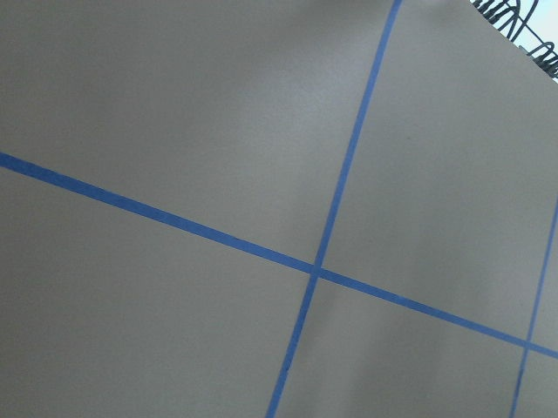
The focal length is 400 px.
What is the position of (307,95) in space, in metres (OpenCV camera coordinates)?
(0.029, -0.120, 0.420)

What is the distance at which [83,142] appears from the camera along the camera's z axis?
32.4 centimetres

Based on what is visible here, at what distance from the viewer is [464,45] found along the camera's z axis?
52.8cm

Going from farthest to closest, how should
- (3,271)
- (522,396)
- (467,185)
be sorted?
(522,396), (467,185), (3,271)

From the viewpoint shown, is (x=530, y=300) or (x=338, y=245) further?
(x=530, y=300)

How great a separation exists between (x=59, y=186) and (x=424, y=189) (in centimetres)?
39.2

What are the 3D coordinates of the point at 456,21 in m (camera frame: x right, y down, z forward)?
(0.229, -0.245, 0.522)

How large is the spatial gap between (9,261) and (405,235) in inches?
15.57

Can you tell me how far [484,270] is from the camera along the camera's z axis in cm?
54.5

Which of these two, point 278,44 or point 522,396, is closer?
point 278,44

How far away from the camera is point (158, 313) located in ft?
1.149

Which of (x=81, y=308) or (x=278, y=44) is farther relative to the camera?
(x=278, y=44)

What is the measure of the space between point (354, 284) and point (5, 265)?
0.324 m

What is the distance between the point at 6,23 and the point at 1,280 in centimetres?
19.3

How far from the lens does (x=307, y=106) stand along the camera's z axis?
420mm

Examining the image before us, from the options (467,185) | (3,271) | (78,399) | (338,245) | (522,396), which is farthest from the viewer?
(522,396)

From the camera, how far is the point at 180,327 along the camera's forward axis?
1.175 feet

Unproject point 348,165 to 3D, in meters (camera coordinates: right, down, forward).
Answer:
(0.076, -0.050, 0.443)

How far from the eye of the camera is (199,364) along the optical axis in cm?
36.6

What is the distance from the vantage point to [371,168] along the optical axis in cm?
45.8

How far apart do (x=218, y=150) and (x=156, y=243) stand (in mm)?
101

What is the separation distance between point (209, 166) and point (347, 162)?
0.512 ft

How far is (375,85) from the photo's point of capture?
0.461 meters
